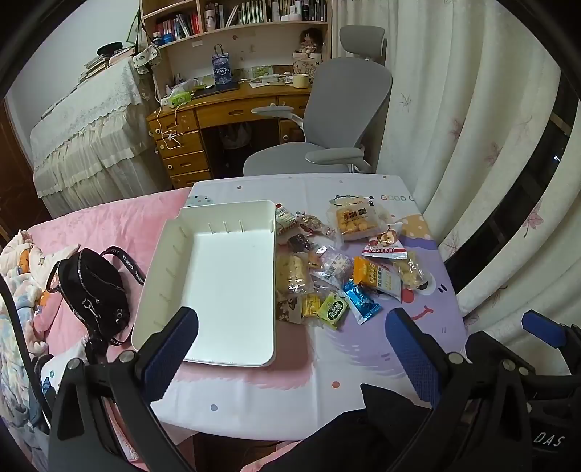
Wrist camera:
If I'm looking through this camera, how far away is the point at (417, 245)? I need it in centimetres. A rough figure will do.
I'd estimate 48 centimetres.
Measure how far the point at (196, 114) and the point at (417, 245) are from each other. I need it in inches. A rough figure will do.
That's roughly 52 inches.
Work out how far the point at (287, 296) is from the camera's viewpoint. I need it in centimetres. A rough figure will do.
Its depth is about 38 centimetres.
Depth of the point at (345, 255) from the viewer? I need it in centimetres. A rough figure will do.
The point at (345, 255) sits about 43 centimetres away.
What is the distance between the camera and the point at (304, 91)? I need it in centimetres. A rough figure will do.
106 centimetres.
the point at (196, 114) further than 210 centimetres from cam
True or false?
false
